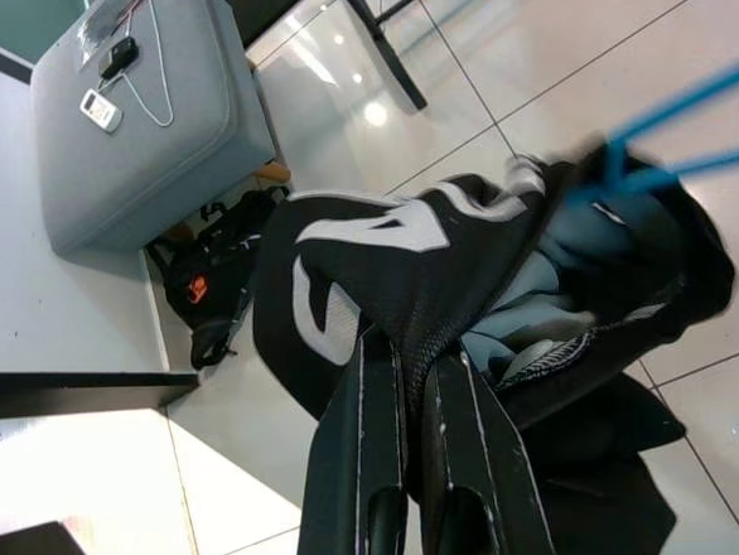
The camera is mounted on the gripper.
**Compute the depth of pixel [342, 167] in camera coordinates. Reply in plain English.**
113.4 cm or so.

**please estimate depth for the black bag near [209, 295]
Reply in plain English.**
About 113.3 cm from the camera.

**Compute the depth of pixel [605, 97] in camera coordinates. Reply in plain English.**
92.0 cm, roughly.

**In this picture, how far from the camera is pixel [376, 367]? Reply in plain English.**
8.5 cm.

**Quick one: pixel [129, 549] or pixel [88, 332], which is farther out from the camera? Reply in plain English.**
It would be pixel [129, 549].

